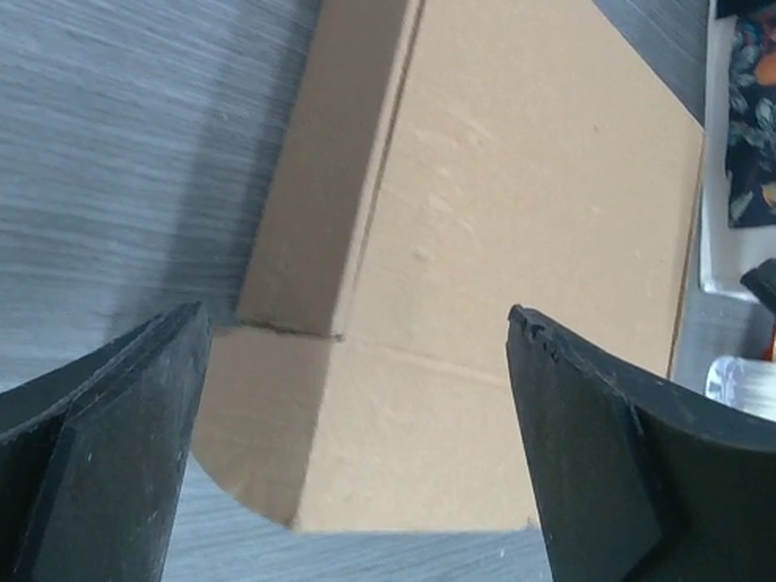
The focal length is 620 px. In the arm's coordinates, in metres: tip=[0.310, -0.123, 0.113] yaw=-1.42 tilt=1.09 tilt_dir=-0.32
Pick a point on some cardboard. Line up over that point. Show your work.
Cardboard: at (486, 156)
Going straight down, the gripper lands at: (178, 301)
Offset right in the picture ≈ 0.095 m
Offset up in the picture ≈ 0.054 m
Picture right, in the arm's axes = (cos(yaw), sin(yaw)) = (cos(-1.42), sin(-1.42)) = (0.150, -0.989)
Picture up, in the arm's axes = (-sin(yaw), cos(yaw)) = (0.989, 0.150)
Move = offset right × picture right + offset up × picture up = 0.095 × (0.150, -0.989) + 0.054 × (0.989, 0.150) = (0.068, -0.086) m
Target = tip + move = (0.310, -0.123) + (0.068, -0.086) = (0.378, -0.209) m
Distance to move = √(0.068² + (-0.086)²) = 0.110 m
Lined up to begin with (within 0.02 m)? 0.110 ≥ 0.02, so no
